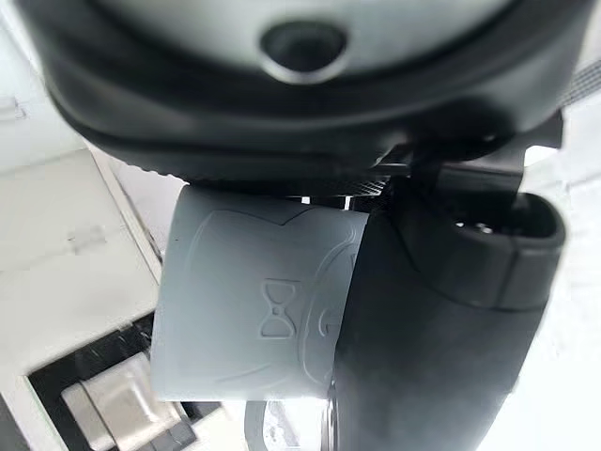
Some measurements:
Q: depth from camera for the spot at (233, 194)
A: about 8.5 cm
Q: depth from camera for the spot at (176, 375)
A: about 7.9 cm
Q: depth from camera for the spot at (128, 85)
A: about 4.5 cm
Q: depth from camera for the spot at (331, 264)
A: about 8.6 cm
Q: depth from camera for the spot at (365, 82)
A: about 4.9 cm
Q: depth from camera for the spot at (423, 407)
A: about 6.7 cm
